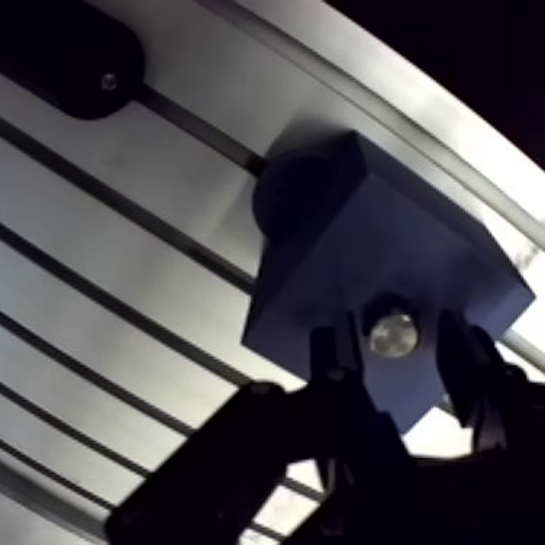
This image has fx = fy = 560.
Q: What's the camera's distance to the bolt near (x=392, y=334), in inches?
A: Maybe 7.0 inches.
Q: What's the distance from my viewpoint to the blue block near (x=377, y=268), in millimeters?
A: Depth: 176 millimeters.
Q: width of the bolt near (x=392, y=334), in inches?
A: Something like 0.7 inches.
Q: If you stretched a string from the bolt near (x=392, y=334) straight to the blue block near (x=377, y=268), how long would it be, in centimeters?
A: About 2.2 centimeters.
